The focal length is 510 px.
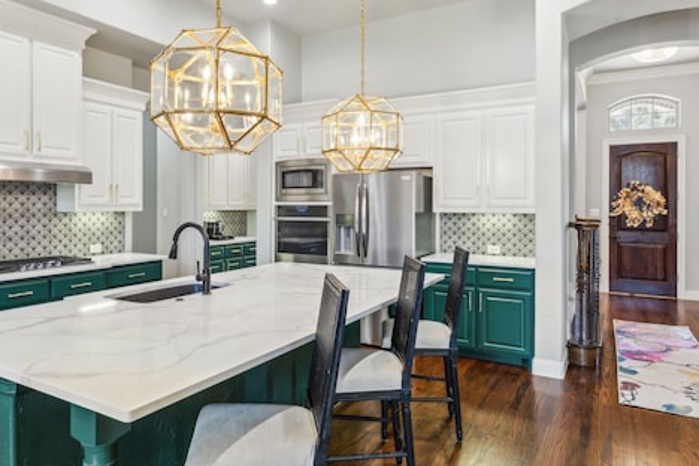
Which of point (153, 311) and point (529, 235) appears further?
point (529, 235)

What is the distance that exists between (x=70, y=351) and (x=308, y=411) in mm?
847

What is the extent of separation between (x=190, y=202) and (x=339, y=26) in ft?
8.73

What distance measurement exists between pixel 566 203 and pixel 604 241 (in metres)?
4.02

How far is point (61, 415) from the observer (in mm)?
1678

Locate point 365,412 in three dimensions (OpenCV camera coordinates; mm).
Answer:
(93, 1162, 3355)

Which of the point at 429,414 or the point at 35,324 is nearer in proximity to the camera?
the point at 35,324

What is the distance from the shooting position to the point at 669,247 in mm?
7600

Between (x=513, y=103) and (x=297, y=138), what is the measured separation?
2243 mm

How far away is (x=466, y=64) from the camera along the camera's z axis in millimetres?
5262

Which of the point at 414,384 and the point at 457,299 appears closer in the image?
the point at 457,299

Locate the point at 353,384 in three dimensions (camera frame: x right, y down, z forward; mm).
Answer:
(11, 674, 2302)

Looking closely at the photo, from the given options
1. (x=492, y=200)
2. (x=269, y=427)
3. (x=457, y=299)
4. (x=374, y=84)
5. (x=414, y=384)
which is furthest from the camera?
(x=374, y=84)

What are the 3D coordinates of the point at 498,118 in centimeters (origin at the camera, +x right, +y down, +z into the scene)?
(134, -105, 472)

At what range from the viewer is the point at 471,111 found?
4813mm

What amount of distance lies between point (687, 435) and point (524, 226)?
7.27 feet

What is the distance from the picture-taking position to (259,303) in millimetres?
2467

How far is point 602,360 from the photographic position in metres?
4.74

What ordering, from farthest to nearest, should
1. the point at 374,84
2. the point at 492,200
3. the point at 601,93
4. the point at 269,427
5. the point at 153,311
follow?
the point at 601,93 > the point at 374,84 > the point at 492,200 > the point at 153,311 > the point at 269,427

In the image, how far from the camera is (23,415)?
5.11ft

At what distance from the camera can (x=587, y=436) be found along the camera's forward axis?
10.5ft

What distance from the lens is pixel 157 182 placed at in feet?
18.7

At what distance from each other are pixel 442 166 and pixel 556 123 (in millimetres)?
1138
